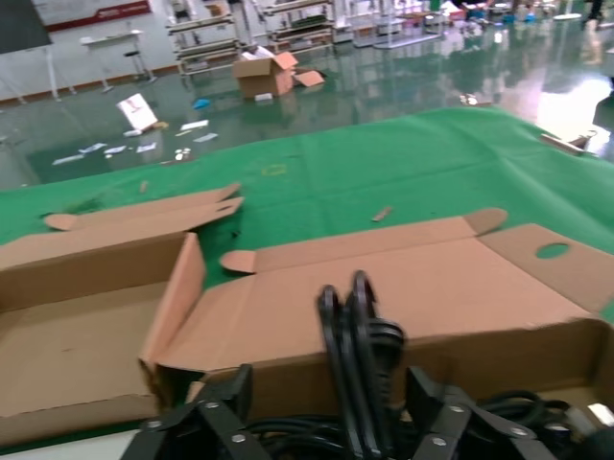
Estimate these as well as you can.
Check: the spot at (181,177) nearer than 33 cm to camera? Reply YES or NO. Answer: NO
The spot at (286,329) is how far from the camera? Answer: 28 cm, roughly.
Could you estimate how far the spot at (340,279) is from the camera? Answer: I'd estimate 35 cm.
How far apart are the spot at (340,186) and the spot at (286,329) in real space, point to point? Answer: Just about 31 cm.
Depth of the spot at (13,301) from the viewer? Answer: Its depth is about 41 cm.
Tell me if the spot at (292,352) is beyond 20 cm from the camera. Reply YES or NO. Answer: YES
